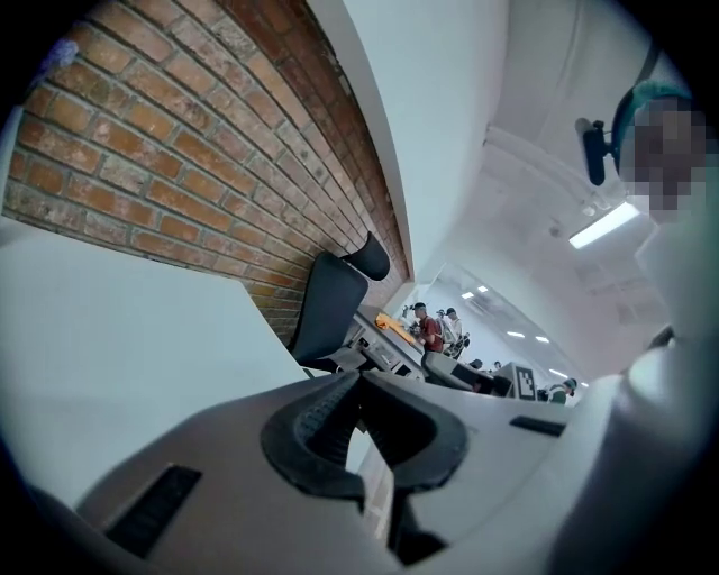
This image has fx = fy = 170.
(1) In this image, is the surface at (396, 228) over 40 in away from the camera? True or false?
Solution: True
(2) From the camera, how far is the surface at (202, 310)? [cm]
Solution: It's 31.7 cm away.
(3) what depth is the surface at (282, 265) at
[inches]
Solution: Somewhere near 26.1 in.
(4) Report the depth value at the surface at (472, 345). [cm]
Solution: 531.5 cm or so.
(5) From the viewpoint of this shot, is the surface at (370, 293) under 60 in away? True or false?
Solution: False
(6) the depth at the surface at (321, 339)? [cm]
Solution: It's about 85.4 cm away.
